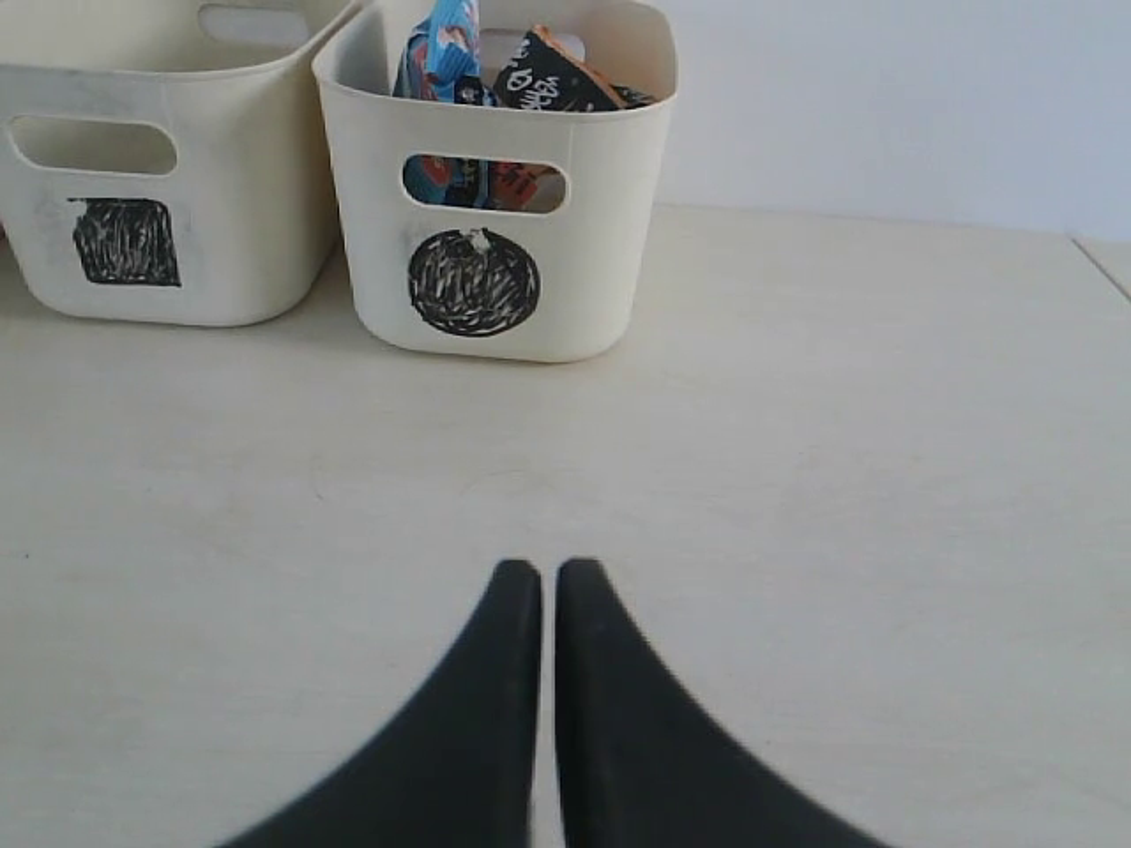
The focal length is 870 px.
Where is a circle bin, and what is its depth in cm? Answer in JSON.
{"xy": [571, 257], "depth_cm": 42.9}
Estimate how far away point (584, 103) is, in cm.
50.6
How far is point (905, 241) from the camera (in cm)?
63.2
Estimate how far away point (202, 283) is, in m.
0.465
